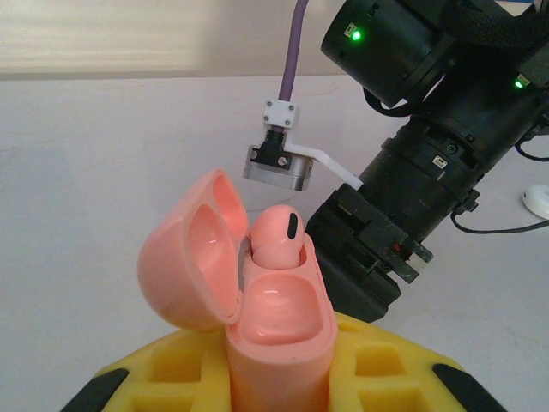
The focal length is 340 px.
> Depth reading at the spot at (383, 14)?
A: 18 centimetres
B: 8 centimetres
C: 37 centimetres
A
> Report the depth value at the spot at (61, 364).
A: 7 centimetres
B: 4 centimetres
C: 21 centimetres
D: 12 centimetres
C
> Tell which is farther away: the seated earbud at (276, 240) or the charging case at (279, 343).
A: the charging case
B: the seated earbud
B
> What is the depth value of the spot at (389, 226)?
A: 10 centimetres
B: 17 centimetres
C: 6 centimetres
D: 30 centimetres
B
> In this image, is the spot at (238, 399) over 13 centimetres away from the camera?
A: No
B: Yes
A
